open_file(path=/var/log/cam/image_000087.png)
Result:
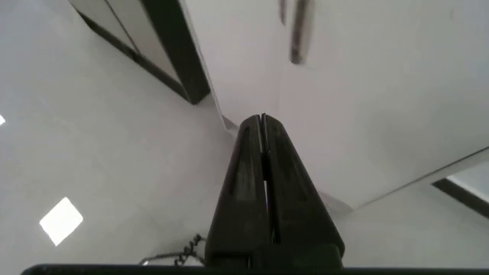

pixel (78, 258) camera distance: 847 mm.
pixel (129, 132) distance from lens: 1007 mm.
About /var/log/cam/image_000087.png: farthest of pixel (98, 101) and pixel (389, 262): Pixel (98, 101).
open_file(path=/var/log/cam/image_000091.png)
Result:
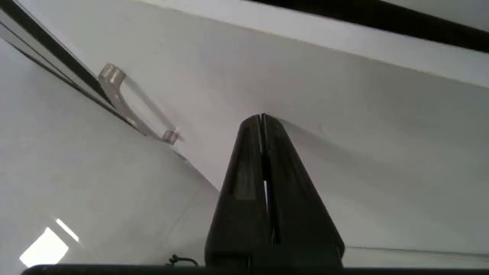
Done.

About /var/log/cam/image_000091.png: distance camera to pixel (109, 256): 780 mm.
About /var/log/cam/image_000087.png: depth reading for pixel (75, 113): 1089 mm.
